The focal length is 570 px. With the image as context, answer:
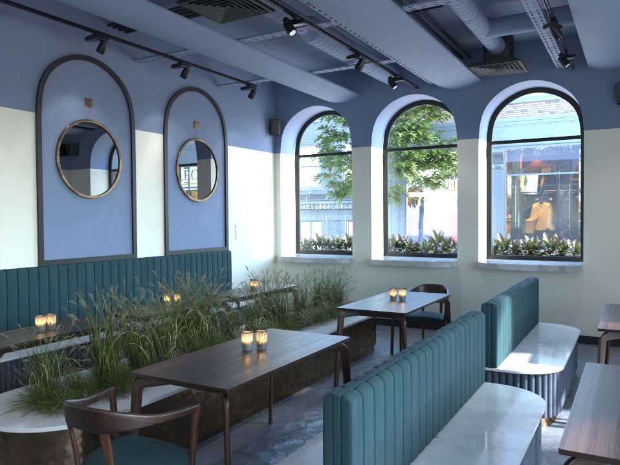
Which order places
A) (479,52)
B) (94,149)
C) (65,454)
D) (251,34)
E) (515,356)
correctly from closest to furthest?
(65,454) → (515,356) → (94,149) → (251,34) → (479,52)

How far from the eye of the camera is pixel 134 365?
404cm

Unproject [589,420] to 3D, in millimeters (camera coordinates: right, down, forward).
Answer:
(1174, 791, 2424)

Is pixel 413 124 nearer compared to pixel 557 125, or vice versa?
pixel 557 125

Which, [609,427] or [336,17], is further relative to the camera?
[336,17]

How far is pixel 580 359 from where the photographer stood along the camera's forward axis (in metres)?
6.47

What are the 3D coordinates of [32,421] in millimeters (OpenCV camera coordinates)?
(-1578, 1071, 3245)

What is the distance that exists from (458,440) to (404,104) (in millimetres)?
6544

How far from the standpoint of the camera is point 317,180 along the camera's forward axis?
967 cm

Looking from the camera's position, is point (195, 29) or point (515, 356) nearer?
point (515, 356)

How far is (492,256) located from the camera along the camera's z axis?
8.28m

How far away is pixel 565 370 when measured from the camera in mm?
4848

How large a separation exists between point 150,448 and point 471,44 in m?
6.67

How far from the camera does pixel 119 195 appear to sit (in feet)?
21.7

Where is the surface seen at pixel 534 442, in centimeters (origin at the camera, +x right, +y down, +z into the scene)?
(130, 122, 334)

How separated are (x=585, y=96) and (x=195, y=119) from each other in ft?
16.5

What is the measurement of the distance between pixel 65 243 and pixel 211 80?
3.27 metres

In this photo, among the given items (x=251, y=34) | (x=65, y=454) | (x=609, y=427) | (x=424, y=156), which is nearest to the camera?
(x=609, y=427)

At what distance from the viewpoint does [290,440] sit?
4.18m

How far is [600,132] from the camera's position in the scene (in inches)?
281

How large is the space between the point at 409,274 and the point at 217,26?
4.30 meters

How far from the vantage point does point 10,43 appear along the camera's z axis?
5.44m

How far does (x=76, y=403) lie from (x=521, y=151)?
22.9ft
